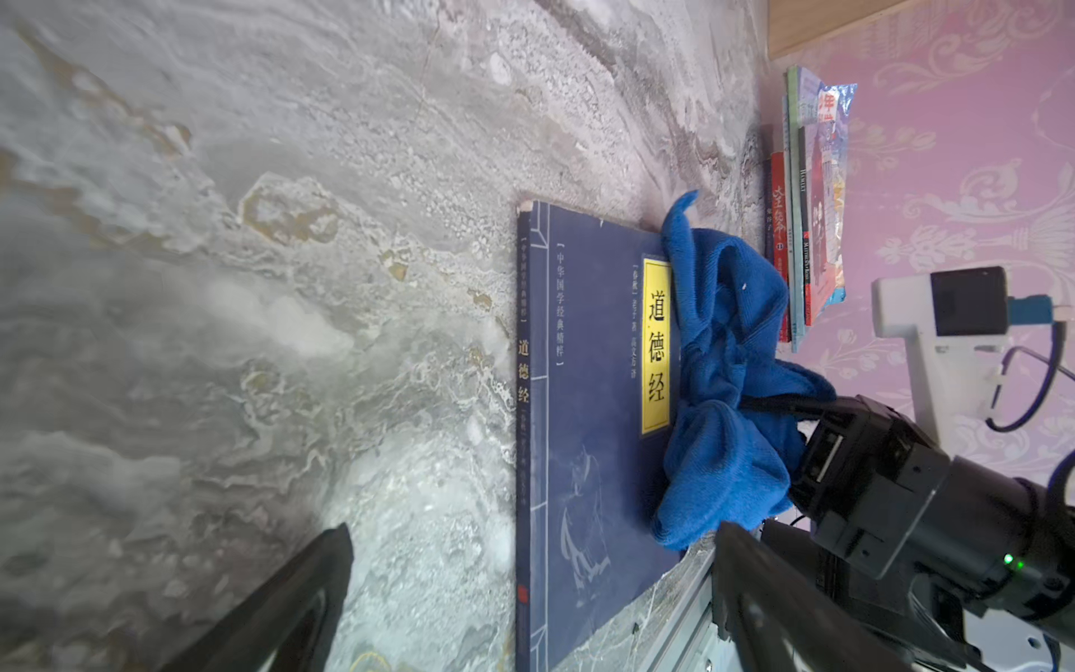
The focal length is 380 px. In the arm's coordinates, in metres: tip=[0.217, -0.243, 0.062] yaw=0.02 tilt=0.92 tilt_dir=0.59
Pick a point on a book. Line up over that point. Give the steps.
Book: pixel (599, 332)
Spot straight below the gripper: (432, 489)
Gap right in the picture ≈ 0.088 m
Gap up in the picture ≈ 0.047 m
Picture right, in the arm's axes = (cos(yaw), sin(yaw)) = (cos(0.02), sin(0.02)) = (1.000, 0.020)
Picture up, in the arm's axes = (-sin(yaw), cos(yaw)) = (-0.020, 1.000)
Move = gap right × picture right + gap up × picture up = 0.088 × (1.000, 0.020) + 0.047 × (-0.020, 1.000) = (0.087, 0.049) m
Goal = tip + move = (0.217, -0.243) + (0.087, 0.049) = (0.304, -0.194) m
Distance to move = √(0.087² + 0.049²) = 0.100 m
Lined up to begin with (within 0.02 m)? 0.100 ≥ 0.02, so no
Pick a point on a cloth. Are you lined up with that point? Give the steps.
Cloth: pixel (733, 453)
Spot straight below the gripper: (432, 489)
Gap right in the picture ≈ 0.136 m
Gap up in the picture ≈ -0.011 m (measured parallel to the ground, though from here the point appears above the landing spot)
Picture right, in the arm's axes = (cos(yaw), sin(yaw)) = (cos(0.02), sin(0.02)) = (1.000, 0.020)
Picture up, in the arm's axes = (-sin(yaw), cos(yaw)) = (-0.020, 1.000)
Move = gap right × picture right + gap up × picture up = 0.136 × (1.000, 0.020) + (-0.011) × (-0.020, 1.000) = (0.136, -0.008) m
Goal = tip + move = (0.217, -0.243) + (0.136, -0.008) = (0.353, -0.251) m
Distance to move = √(0.136² + (-0.008)²) = 0.136 m
Lined up (within 0.02 m)? 0.136 ≥ 0.02, so no
